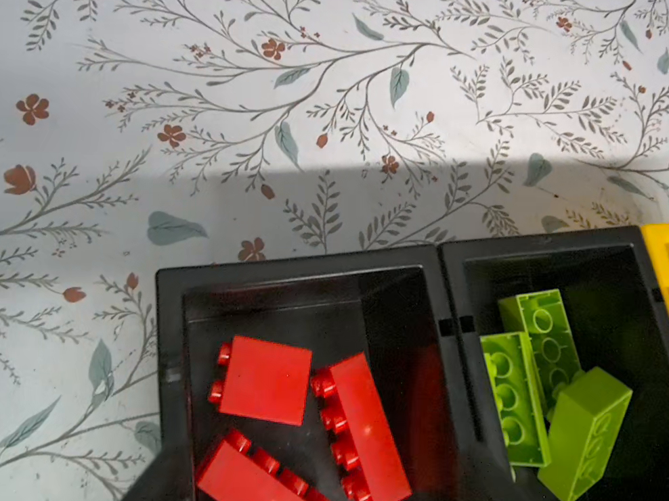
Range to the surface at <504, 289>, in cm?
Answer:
Somewhere near 30.1 cm.
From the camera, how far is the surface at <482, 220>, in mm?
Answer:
Close to 312 mm.
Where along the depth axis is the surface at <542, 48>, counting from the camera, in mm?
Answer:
The surface at <542, 48> sits about 368 mm away.
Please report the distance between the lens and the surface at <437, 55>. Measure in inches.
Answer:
Maybe 13.1 in.
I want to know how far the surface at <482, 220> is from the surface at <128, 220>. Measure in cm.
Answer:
I get 22.2 cm.
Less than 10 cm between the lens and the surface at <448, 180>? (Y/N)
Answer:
N
